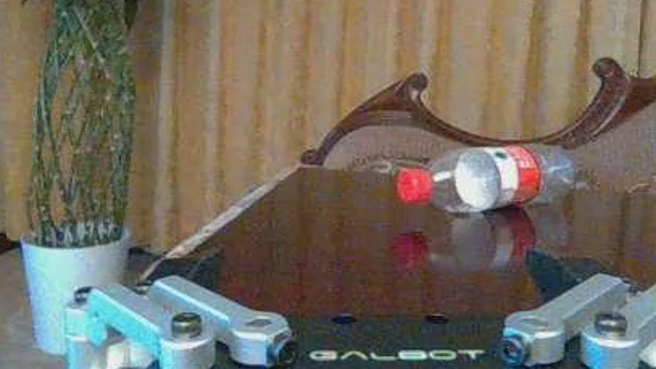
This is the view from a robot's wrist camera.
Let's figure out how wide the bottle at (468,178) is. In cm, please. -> Looks like 6.0 cm.
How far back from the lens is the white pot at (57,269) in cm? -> About 188.1 cm from the camera.
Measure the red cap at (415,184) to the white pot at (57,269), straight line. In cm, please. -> That's roughly 164.3 cm.
